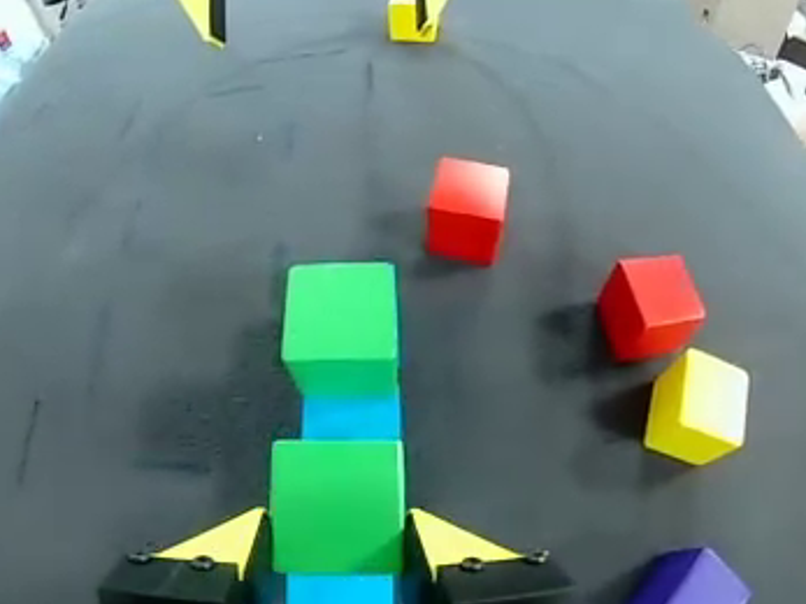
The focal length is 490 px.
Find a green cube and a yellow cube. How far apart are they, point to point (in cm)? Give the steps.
Green cube: pixel (337, 489), depth ≈ 10.2 cm
Yellow cube: pixel (697, 403), depth ≈ 13.3 cm
Offset across the image ≈ 12.4 cm
Depth offset = 13.3 − 10.2 = 3.1 cm
Distance = √(offset across the image² + depth offset²) = √(12.4² + 3.1²) = 12.8 cm
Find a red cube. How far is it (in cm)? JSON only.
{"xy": [465, 203], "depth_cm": 18.3}
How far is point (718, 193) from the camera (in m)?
0.208
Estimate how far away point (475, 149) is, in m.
0.237
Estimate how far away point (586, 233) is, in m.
0.205
